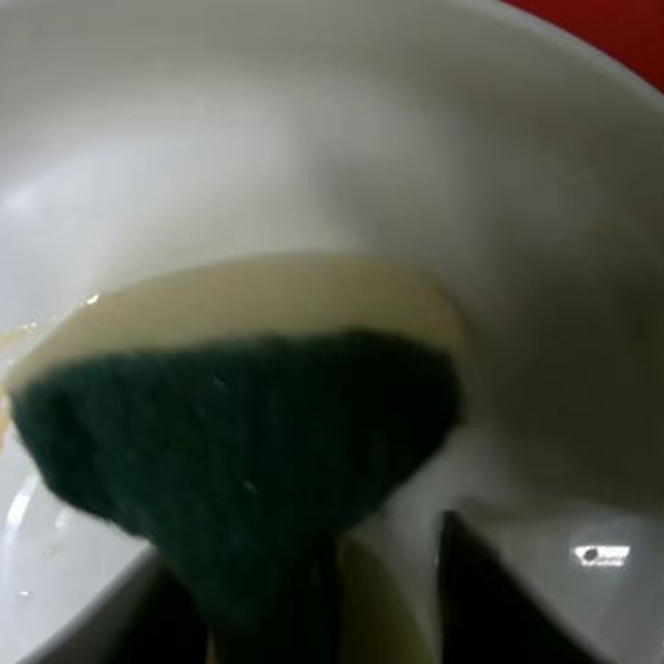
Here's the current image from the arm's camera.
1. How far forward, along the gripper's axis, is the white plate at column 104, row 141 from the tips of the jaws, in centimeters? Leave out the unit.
1.0
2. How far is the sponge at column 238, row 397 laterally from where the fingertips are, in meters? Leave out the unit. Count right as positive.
-0.011
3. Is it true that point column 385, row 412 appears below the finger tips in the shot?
no
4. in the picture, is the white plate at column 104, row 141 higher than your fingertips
yes
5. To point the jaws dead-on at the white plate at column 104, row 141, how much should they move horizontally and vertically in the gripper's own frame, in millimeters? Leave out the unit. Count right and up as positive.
-28, 61
